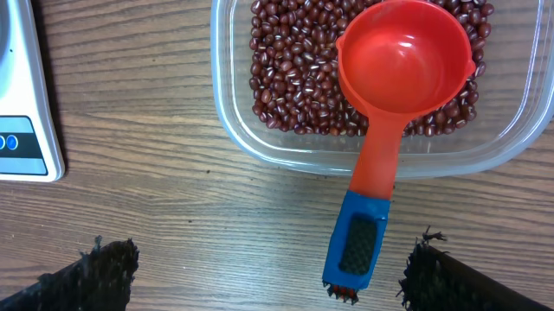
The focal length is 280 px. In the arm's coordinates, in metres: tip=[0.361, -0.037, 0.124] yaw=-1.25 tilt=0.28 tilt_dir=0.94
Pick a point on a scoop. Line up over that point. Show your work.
Scoop: pixel (407, 66)
Where the gripper would land: (303, 164)
Error right in the picture ≈ 0.060 m
Error up in the picture ≈ 0.071 m
Picture right, in the arm's axes = (cos(yaw), sin(yaw)) = (cos(-1.25), sin(-1.25)) = (0.315, -0.949)
Picture up, in the arm's axes = (-sin(yaw), cos(yaw)) = (0.949, 0.315)
Move = error right * picture right + error up * picture up = 0.060 * (0.315, -0.949) + 0.071 * (0.949, 0.315) = (0.086, -0.035) m
Target = tip + move = (0.361, -0.037) + (0.086, -0.035) = (0.447, -0.072) m
Distance to move = sqrt(0.086^2 + (-0.035)^2) = 0.093 m
Lined up to begin with (within 0.02 m)? 0.093 >= 0.02, so no
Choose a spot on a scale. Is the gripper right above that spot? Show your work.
Scale: pixel (31, 161)
Where the gripper would land: (303, 164)
Error right in the picture ≈ -0.242 m
Error up in the picture ≈ -0.004 m
Picture right, in the arm's axes = (cos(yaw), sin(yaw)) = (cos(-1.25), sin(-1.25)) = (0.315, -0.949)
Picture up, in the arm's axes = (-sin(yaw), cos(yaw)) = (0.949, 0.315)
Move = error right * picture right + error up * picture up = -0.242 * (0.315, -0.949) + (-0.004) * (0.949, 0.315) = (-0.080, 0.228) m
Target = tip + move = (0.361, -0.037) + (-0.080, 0.228) = (0.281, 0.191) m
Distance to move = sqrt((-0.080)^2 + 0.228^2) = 0.242 m
Lined up (within 0.02 m)? 0.242 >= 0.02, so no
